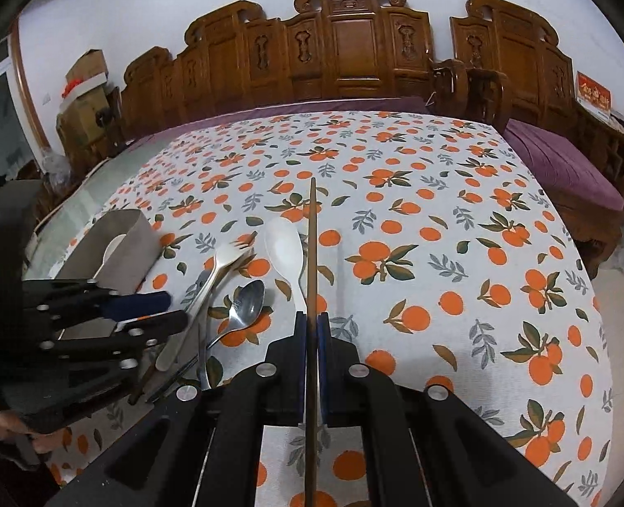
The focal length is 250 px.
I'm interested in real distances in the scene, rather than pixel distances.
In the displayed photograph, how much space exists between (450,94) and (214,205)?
67.0cm

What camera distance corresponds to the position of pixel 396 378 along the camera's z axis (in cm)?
14.5

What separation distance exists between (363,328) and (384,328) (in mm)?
15

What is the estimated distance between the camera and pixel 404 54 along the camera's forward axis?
807 mm

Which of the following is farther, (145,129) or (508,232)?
(145,129)

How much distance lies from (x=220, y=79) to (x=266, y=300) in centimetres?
142.3

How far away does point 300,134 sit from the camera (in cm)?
44.1

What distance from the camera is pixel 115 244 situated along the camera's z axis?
0.254 metres

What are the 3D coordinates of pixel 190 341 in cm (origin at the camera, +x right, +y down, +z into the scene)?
(-10.1, 7.2, 18.4)

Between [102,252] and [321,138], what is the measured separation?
402 millimetres

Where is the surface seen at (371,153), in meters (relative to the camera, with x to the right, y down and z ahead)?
(0.089, -0.149, 0.351)

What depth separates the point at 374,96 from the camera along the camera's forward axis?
95.9 centimetres

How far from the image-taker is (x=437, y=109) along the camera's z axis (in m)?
0.697

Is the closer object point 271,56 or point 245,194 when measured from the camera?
point 245,194

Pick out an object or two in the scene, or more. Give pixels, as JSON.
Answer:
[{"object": "purple cushion", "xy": [560, 166]}]

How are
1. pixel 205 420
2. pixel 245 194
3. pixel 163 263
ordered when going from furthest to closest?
pixel 245 194 > pixel 163 263 > pixel 205 420

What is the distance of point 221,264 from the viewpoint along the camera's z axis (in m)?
0.226

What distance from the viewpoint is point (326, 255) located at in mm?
227
